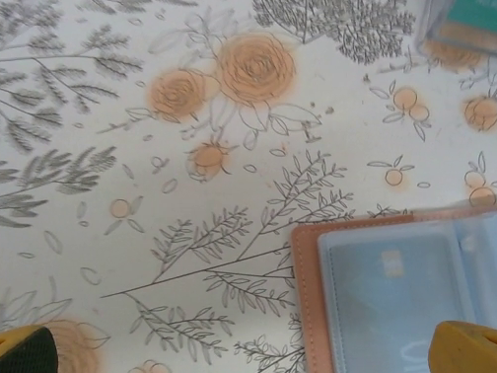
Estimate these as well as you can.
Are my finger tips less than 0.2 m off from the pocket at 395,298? yes
